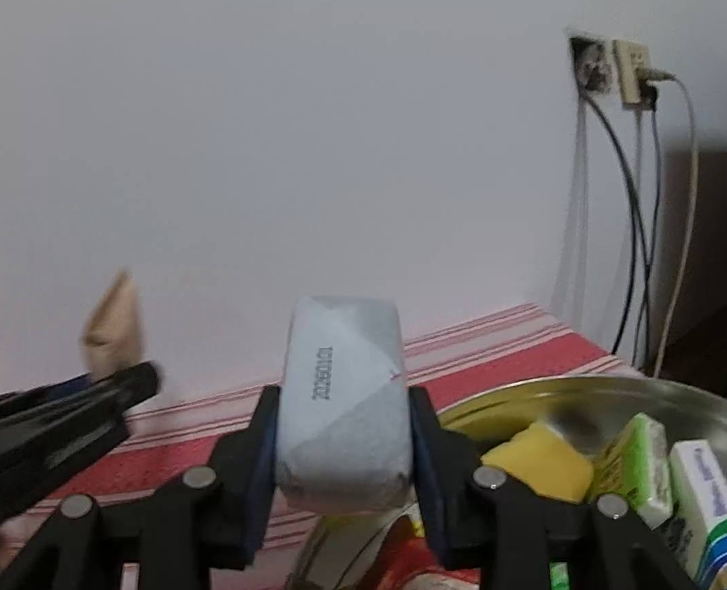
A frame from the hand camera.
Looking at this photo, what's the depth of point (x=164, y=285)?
313 mm
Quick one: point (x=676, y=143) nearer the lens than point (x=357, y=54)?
No
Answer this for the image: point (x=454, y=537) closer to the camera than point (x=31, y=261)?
Yes
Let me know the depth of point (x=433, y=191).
365 mm
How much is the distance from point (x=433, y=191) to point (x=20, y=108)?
363 mm
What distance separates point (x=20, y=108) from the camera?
223 mm
